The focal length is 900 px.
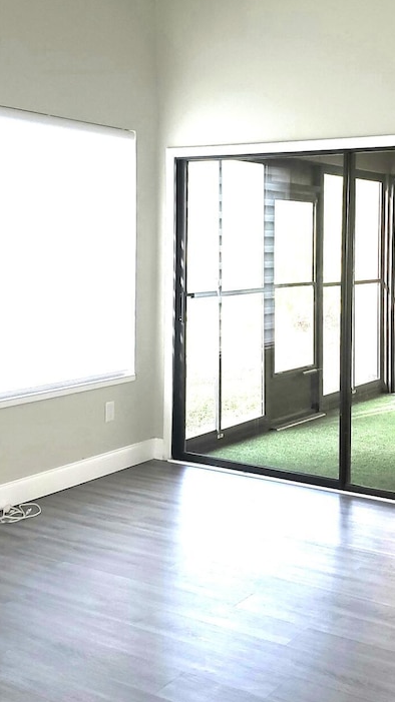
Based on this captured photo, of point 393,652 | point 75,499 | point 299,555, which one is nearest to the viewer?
point 393,652

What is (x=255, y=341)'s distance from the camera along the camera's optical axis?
5279mm

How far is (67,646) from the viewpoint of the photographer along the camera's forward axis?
3177 millimetres

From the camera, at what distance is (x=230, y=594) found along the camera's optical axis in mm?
3600

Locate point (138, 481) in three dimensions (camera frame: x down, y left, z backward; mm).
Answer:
(734, 331, -5192)

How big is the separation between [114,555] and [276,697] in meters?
1.33

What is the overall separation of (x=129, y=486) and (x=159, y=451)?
628mm

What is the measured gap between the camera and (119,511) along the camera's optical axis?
4642 mm

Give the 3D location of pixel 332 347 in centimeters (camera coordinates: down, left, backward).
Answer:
(-2, -74, -497)

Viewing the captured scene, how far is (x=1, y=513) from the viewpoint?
15.0ft

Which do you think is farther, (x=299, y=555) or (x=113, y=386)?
(x=113, y=386)

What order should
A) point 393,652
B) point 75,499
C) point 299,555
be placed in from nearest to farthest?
point 393,652 → point 299,555 → point 75,499

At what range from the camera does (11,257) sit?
4574 mm

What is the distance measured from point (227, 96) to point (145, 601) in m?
2.95

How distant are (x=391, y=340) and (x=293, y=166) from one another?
3.66 feet

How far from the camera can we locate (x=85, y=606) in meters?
3.49

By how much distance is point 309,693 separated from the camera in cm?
288

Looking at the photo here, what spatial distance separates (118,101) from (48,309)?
132 cm

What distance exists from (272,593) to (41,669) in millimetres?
993

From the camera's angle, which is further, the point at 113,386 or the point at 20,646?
the point at 113,386

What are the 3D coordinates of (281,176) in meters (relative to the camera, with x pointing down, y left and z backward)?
(-0.99, -0.47, -5.04)

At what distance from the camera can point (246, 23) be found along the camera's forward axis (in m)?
5.04

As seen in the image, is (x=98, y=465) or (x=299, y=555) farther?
(x=98, y=465)
